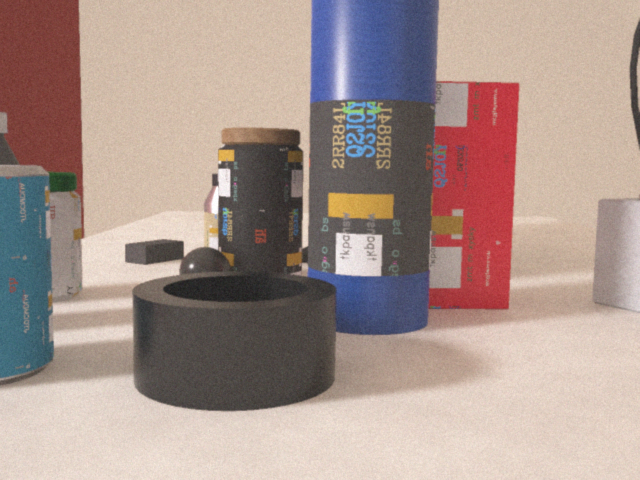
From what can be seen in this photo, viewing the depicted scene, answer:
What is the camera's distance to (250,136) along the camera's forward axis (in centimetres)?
61.6

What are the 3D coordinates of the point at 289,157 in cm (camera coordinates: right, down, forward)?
(-2.8, -7.5, 62.6)

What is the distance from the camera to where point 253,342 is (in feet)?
1.033

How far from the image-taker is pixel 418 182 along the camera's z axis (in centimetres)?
46.0

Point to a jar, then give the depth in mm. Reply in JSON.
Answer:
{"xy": [261, 199], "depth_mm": 619}

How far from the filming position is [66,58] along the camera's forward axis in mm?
5365

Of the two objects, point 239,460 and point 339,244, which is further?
point 339,244

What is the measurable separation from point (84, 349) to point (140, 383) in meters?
0.094

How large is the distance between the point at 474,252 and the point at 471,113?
10.8cm

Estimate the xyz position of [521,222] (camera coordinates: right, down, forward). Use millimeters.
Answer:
(403, -35, 1380)

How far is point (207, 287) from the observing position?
39.6 centimetres

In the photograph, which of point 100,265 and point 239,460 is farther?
point 100,265

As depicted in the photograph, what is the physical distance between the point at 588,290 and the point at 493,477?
0.429 metres

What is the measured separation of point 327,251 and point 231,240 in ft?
0.610

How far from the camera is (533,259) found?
2.764 ft

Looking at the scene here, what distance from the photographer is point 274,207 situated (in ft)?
2.044

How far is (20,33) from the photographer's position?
483.9cm

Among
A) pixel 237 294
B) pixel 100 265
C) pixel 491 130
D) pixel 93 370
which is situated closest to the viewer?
pixel 93 370
